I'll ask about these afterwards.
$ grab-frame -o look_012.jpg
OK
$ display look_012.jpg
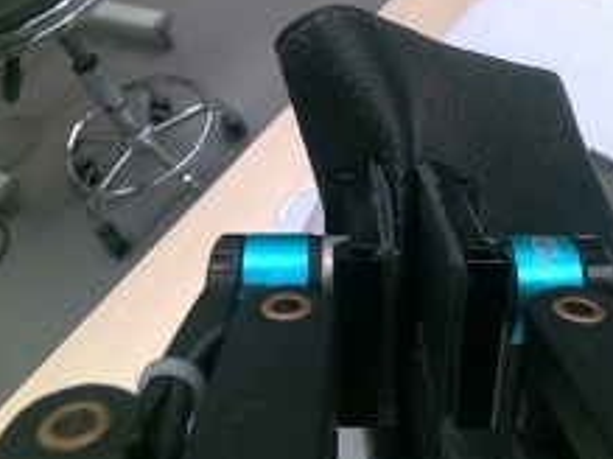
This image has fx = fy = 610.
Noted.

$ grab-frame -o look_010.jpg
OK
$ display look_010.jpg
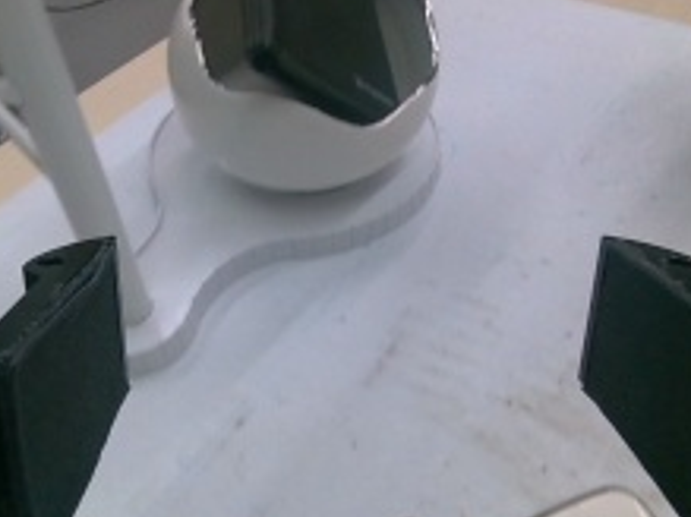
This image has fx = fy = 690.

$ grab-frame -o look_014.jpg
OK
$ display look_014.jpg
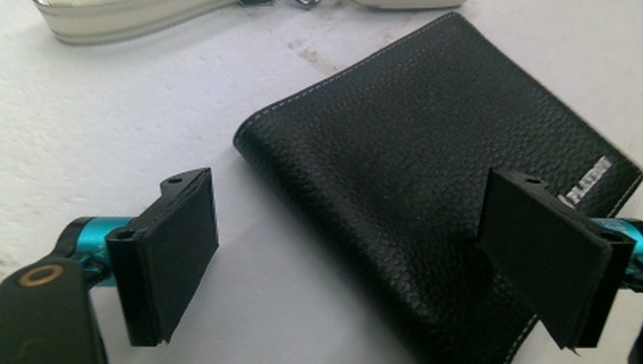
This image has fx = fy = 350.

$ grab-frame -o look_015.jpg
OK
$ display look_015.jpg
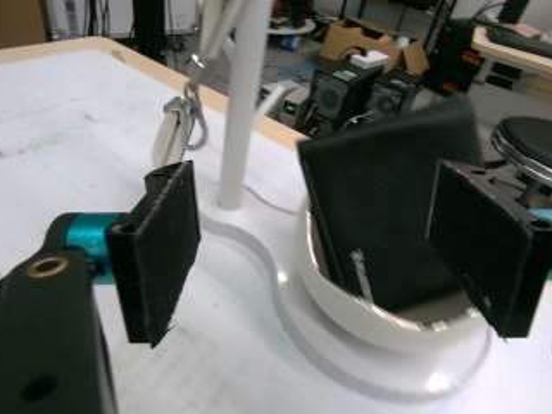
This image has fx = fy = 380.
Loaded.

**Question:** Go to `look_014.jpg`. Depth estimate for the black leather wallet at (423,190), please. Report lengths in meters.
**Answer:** Approximately 0.098 meters.

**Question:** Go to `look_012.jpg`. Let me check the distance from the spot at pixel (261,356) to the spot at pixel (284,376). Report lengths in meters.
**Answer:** About 0.004 meters apart.

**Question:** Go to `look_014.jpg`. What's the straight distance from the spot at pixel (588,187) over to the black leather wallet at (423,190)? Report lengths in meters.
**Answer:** Somewhere around 0.062 meters.

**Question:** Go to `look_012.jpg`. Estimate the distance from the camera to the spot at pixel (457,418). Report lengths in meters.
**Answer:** Estimated at 0.089 meters.

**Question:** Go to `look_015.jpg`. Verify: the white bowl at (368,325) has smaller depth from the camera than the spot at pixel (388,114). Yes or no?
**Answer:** Yes.

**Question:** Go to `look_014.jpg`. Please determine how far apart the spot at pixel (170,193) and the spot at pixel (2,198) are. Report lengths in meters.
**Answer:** They're about 0.067 meters apart.

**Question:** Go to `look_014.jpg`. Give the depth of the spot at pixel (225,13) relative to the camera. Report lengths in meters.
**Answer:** 0.152 meters or so.

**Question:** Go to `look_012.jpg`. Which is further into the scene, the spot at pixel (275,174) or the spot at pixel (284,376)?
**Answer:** The spot at pixel (275,174) is farther.

